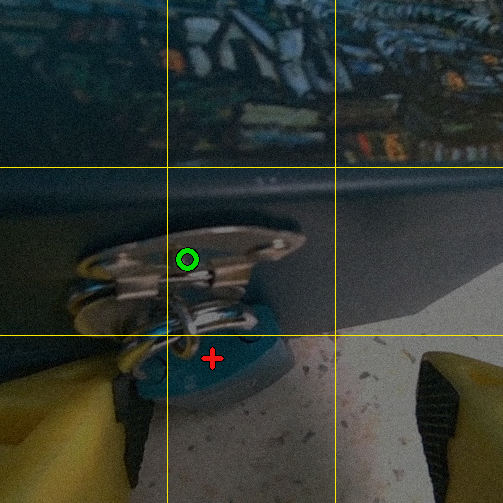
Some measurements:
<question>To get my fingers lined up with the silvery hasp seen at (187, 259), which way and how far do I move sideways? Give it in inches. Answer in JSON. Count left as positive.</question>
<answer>{"left_in": 0.4}</answer>
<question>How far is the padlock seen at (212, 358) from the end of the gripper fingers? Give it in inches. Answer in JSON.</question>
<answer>{"result_in": 0.9}</answer>
